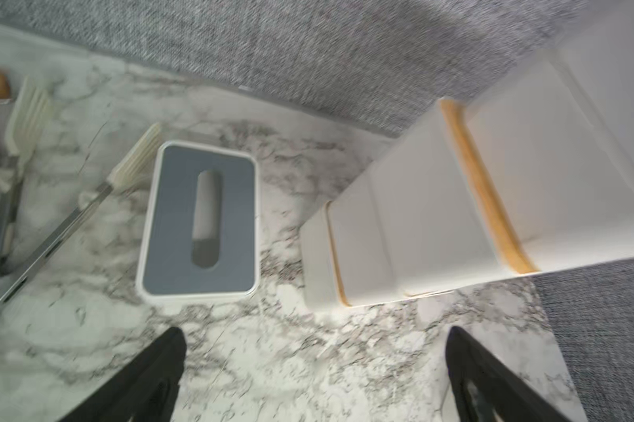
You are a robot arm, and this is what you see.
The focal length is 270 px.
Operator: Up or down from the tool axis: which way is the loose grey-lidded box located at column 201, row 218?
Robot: Down.
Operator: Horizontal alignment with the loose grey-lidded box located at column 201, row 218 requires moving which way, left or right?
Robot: Left.
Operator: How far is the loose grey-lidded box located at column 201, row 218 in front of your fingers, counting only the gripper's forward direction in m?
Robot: 0.205 m.
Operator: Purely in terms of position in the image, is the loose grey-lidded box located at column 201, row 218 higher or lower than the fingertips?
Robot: Higher.
